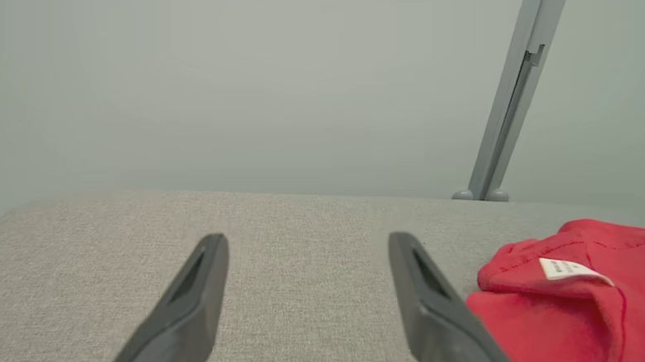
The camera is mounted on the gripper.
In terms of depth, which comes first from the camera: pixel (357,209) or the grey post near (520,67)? pixel (357,209)
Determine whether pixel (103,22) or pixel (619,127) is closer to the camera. pixel (103,22)
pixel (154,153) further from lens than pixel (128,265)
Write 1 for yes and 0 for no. 1
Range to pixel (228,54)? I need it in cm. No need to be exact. roughly 65 cm
